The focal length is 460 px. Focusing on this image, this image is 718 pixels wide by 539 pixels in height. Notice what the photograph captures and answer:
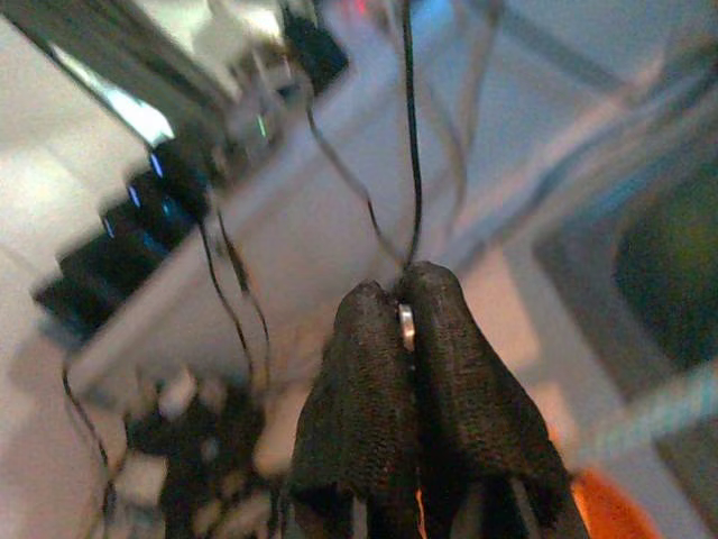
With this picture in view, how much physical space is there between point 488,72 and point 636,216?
0.603 ft

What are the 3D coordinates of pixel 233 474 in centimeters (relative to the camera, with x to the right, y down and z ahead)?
(-15.2, 24.4, 54.8)

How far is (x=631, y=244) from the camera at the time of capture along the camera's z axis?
386 millimetres

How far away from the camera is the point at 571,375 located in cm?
32.3

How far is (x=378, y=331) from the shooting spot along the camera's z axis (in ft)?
0.245

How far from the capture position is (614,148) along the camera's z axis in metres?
0.453

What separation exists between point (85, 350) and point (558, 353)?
594 mm

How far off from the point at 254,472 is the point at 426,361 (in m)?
0.539

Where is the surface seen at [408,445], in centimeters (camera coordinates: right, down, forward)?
(0.6, 2.3, 6.1)

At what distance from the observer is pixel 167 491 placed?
1.770 feet

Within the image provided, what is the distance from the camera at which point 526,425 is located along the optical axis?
6.3 centimetres

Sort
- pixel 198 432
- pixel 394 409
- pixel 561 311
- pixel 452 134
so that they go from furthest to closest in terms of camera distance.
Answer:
pixel 198 432
pixel 452 134
pixel 561 311
pixel 394 409

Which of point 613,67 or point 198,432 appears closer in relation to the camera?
point 613,67

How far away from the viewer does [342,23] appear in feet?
1.540

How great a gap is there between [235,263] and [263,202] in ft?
0.284

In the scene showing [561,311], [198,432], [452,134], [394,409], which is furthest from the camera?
[198,432]

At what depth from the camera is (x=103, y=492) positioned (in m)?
0.588

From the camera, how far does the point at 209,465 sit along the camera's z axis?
54.7 cm

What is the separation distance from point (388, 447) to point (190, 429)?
22.02 inches

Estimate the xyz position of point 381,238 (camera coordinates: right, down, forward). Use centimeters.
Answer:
(2.3, -3.6, 51.3)

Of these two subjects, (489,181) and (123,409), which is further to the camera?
(123,409)

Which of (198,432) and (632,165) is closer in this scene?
(632,165)

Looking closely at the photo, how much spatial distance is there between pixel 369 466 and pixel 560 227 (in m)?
0.439
